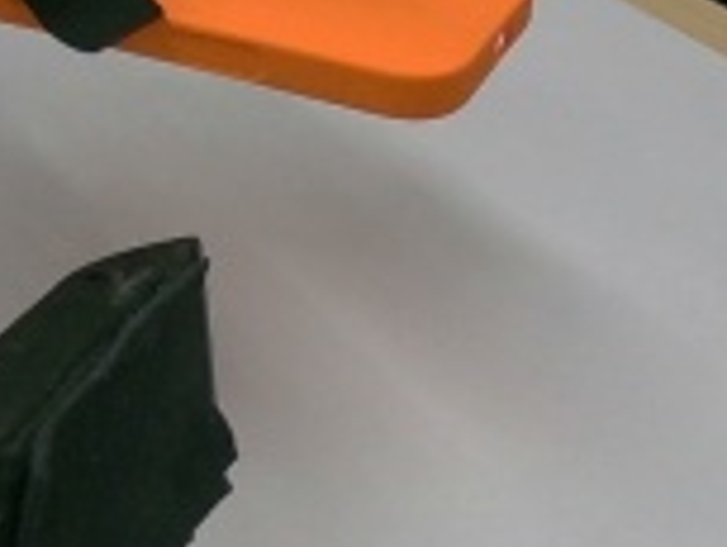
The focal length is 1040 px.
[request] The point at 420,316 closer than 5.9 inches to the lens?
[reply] No
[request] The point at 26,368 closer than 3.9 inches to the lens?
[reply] Yes
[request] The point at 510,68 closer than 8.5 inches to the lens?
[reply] No
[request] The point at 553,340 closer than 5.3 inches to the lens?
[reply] No
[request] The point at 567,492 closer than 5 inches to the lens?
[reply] No
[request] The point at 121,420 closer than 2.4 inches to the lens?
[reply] No
